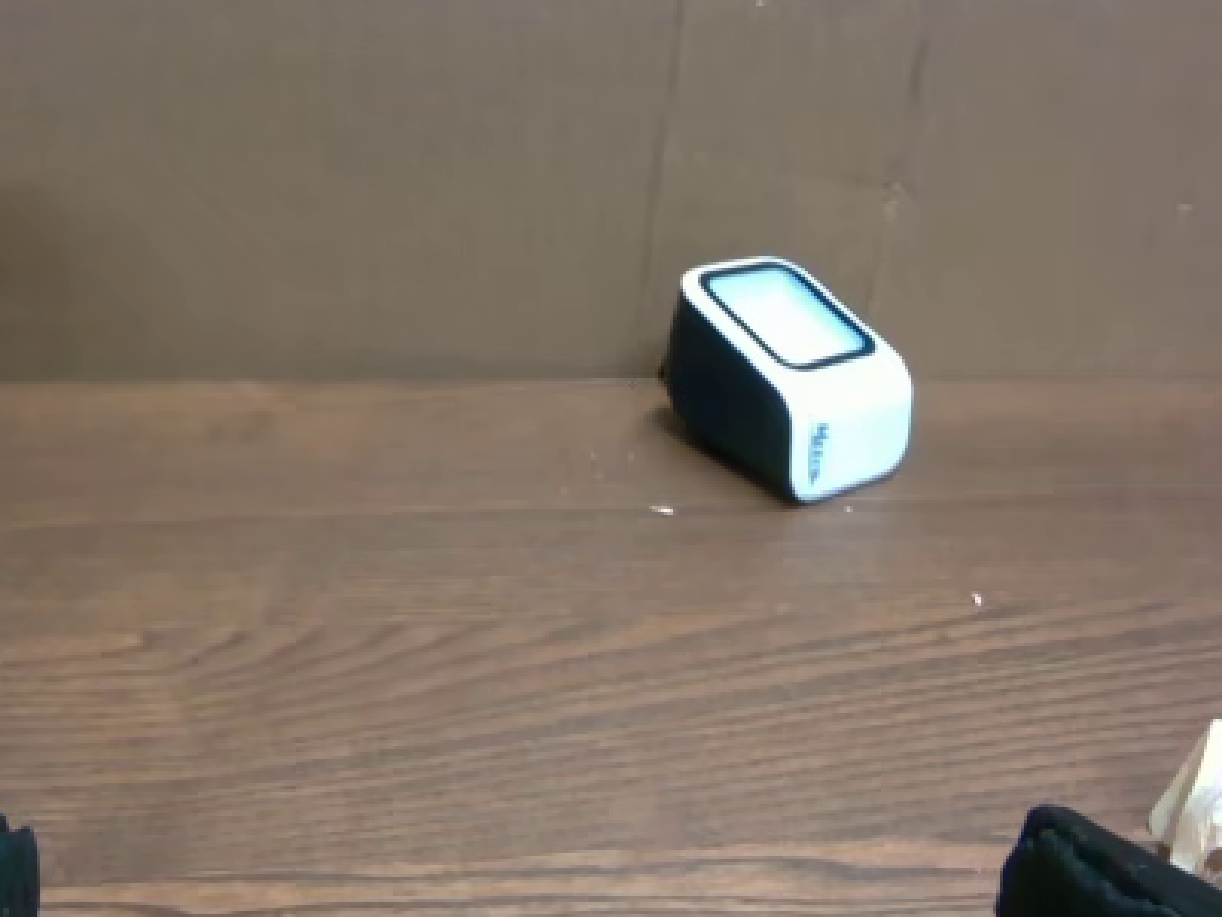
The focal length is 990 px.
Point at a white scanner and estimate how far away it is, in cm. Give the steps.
Position in the image: (793, 376)
Edges: (676, 292), (884, 476)
Size in the image = √((884 - 676)² + (476 - 292)²) = 278 px
Actual size ≈ 14.3 cm
Depth = focal length × actual size / size in the image = 990 × 14.3 / 278 = 50.9 cm
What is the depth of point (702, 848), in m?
0.307
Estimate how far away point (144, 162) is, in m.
0.550
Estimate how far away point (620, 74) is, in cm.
54.4
